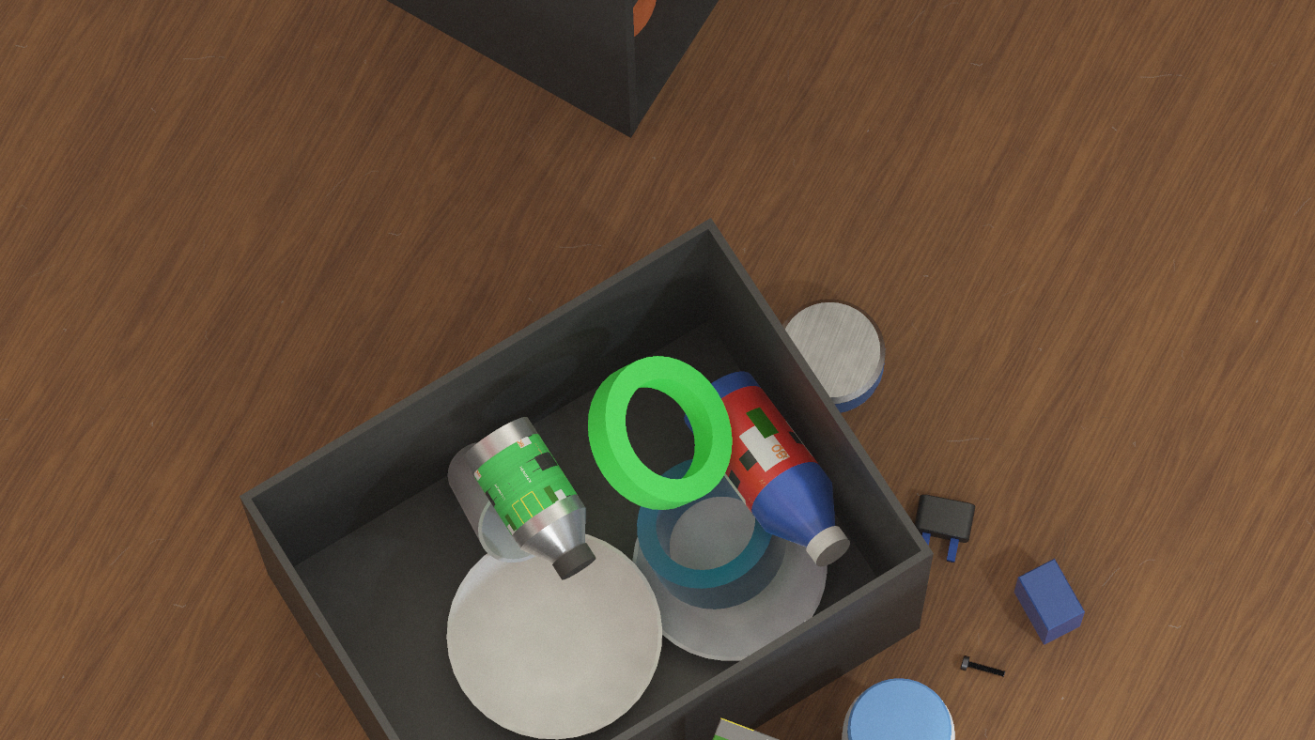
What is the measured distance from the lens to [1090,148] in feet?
11.514

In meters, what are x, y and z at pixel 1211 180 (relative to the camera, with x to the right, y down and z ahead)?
(0.435, -0.149, 3.501)

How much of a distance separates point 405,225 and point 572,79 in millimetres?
176

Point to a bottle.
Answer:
[778,472]

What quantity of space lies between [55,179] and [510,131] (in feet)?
1.182

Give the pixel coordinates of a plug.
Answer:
(945,520)

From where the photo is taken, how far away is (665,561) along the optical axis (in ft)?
10.928

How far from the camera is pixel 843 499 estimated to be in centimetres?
335.5

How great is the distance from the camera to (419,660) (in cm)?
338.8

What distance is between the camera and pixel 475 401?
3305 millimetres

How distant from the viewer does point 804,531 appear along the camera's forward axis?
326.8 cm

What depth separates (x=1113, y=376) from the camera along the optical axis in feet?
11.330

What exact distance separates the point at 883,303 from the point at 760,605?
26.3 centimetres

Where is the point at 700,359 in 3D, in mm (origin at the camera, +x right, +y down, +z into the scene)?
(33, -8, 3458)

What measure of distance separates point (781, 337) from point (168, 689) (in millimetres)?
554

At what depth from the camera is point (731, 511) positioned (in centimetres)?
341.3

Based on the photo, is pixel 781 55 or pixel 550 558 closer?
pixel 550 558

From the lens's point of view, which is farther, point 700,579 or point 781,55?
point 781,55
